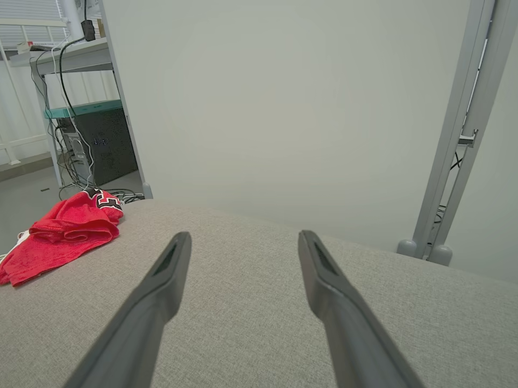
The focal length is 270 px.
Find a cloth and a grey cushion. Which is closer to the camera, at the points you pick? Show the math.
Cloth: pixel (76, 228), depth ≈ 42.5 cm
Grey cushion: pixel (486, 333), depth ≈ 25.6 cm
Compare the depths: 25.6 < 42.5
Closer to the camera: grey cushion
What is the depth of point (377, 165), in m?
0.608
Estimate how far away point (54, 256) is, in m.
0.411
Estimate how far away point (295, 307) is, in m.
0.299
